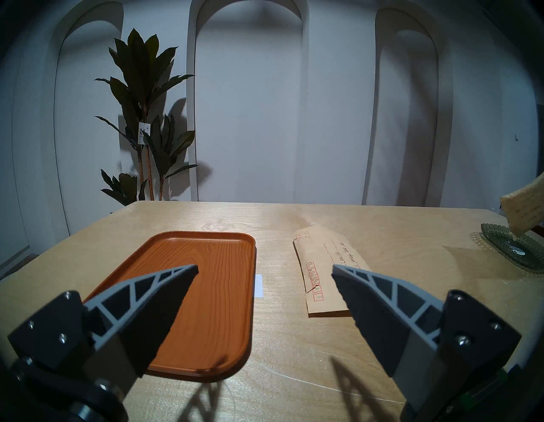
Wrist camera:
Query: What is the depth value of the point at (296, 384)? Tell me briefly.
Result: About 13.2 centimeters from the camera.
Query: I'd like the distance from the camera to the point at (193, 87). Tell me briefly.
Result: Roughly 138.1 centimeters.
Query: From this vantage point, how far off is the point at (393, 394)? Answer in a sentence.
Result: It's about 11.6 centimeters away.
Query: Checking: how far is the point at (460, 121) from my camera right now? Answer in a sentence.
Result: That's 142.6 centimeters.
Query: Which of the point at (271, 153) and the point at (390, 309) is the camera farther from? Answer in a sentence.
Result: The point at (271, 153) is deeper.
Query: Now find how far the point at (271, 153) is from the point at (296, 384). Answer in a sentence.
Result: That's roughly 154.9 centimeters.
